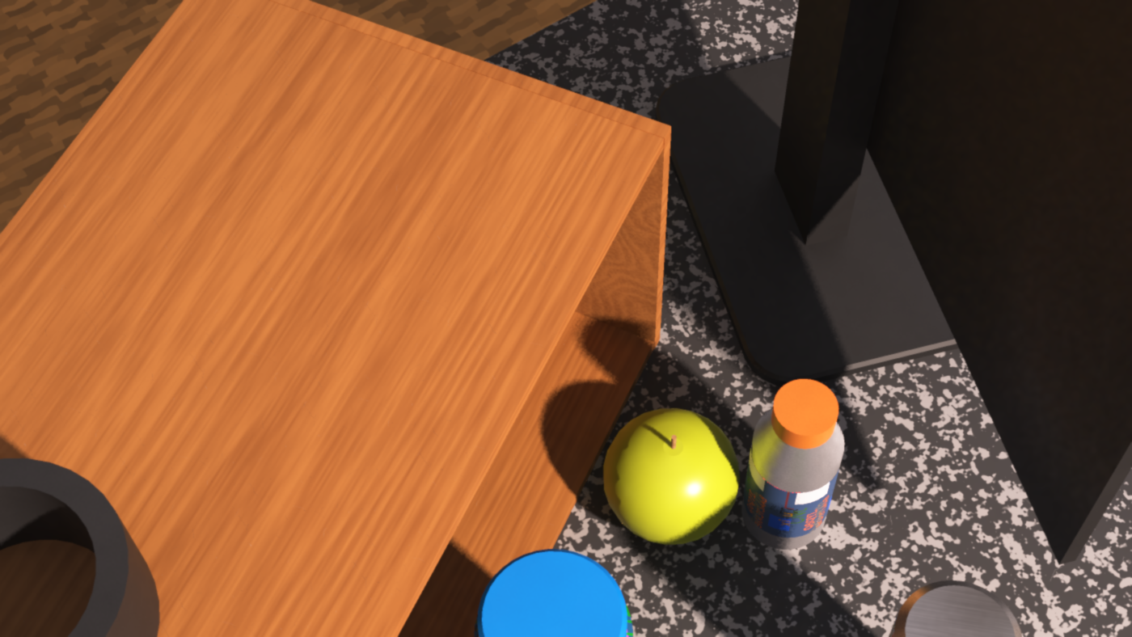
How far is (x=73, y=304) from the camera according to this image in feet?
2.301

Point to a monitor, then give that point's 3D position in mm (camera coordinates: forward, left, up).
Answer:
(973,198), at (734, -184, 54)

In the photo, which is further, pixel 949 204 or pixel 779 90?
pixel 779 90

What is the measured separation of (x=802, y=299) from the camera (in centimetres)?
90.4

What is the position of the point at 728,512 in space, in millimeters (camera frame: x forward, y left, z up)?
(814, -81, -97)

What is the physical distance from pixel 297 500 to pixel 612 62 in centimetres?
45.1

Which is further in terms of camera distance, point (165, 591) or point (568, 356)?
point (568, 356)

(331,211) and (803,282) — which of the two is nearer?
(331,211)

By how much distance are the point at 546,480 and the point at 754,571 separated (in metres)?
0.117

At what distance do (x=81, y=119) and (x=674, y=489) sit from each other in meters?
1.238

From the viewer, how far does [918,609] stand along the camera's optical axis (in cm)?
67.6

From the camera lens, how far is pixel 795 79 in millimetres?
868

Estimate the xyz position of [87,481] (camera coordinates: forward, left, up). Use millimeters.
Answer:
(602, 177, -60)

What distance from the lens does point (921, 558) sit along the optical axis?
832mm

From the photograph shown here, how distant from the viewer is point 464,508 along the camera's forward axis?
0.651 meters

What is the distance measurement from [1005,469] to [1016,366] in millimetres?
144

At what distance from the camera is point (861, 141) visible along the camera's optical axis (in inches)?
33.51

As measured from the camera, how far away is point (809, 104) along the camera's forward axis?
853 millimetres
